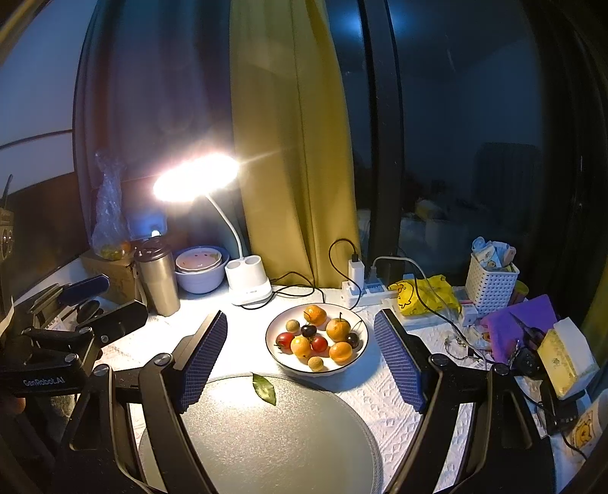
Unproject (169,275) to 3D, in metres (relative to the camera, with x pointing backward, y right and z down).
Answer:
(-0.437, -0.278, 0.055)

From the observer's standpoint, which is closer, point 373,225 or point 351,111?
point 351,111

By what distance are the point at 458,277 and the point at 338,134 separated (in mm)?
535

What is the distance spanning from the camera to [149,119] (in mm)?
457

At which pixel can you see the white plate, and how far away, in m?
(357, 355), 0.346 m

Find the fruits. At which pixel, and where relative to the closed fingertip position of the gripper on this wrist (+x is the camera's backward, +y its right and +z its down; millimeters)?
[317,342], offset (-234, 26, 116)

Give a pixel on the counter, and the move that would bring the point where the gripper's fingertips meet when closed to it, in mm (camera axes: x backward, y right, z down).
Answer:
(384, 399), offset (-145, 120, 181)

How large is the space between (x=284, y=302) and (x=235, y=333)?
5.57 inches

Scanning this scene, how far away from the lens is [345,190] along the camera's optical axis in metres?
0.431

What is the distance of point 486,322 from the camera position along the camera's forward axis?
0.327m

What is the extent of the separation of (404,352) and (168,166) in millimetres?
647

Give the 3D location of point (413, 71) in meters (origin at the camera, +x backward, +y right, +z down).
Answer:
(-0.381, 0.261, -0.413)

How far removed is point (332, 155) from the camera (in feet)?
1.357

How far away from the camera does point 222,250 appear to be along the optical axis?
59.4 cm

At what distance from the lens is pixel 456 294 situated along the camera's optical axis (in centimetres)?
45.8

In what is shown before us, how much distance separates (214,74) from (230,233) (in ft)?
1.245

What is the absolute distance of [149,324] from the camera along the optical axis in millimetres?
425

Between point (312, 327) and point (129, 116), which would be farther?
point (129, 116)

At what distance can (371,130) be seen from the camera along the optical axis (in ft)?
1.534
